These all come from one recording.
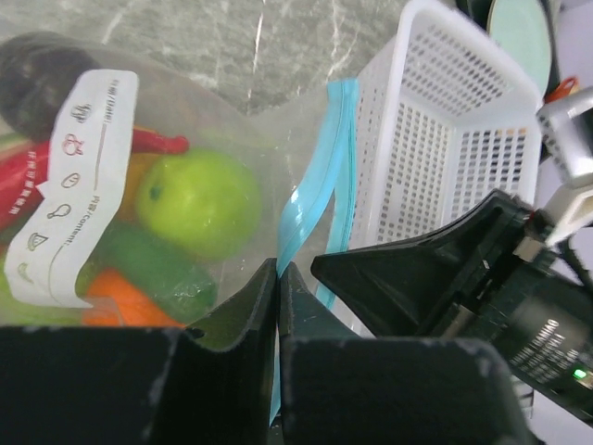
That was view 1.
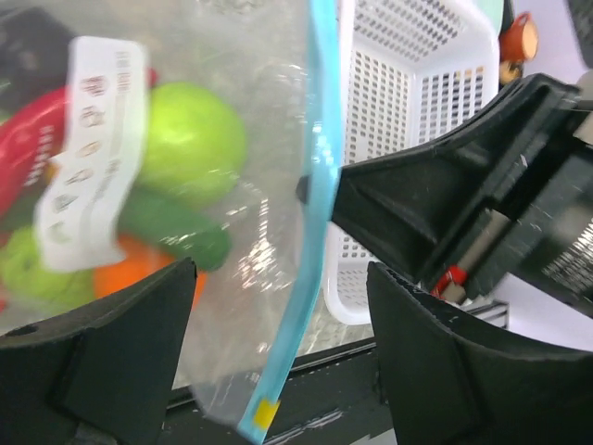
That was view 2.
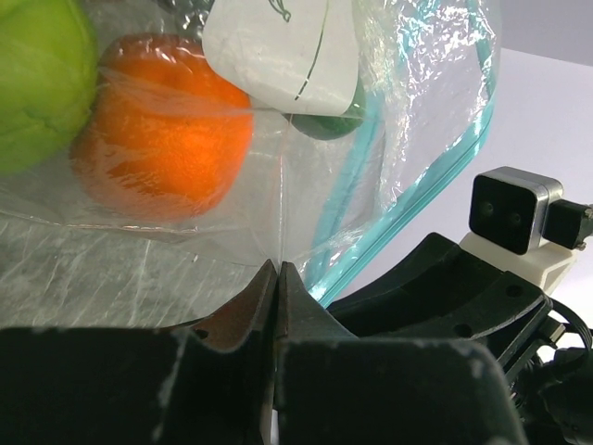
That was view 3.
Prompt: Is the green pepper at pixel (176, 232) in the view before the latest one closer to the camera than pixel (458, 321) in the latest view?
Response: no

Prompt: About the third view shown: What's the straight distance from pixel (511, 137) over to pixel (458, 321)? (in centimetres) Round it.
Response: around 76 centimeters

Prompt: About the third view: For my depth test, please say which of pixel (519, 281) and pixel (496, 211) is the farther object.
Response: pixel (496, 211)

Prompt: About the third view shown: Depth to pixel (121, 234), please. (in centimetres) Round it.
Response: around 25 centimeters

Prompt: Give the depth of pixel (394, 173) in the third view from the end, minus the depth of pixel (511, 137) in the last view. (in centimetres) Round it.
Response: -32 centimeters

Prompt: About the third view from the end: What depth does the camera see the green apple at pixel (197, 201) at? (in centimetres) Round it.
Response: around 24 centimeters

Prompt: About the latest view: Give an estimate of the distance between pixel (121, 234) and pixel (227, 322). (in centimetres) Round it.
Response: around 20 centimeters

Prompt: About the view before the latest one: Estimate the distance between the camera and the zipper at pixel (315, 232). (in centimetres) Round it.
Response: around 18 centimeters

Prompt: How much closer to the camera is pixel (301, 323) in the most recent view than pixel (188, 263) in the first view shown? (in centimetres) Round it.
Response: 15 centimeters

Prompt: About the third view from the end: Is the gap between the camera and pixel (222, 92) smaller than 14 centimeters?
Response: no

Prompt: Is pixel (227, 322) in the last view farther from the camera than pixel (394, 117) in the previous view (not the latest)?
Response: no

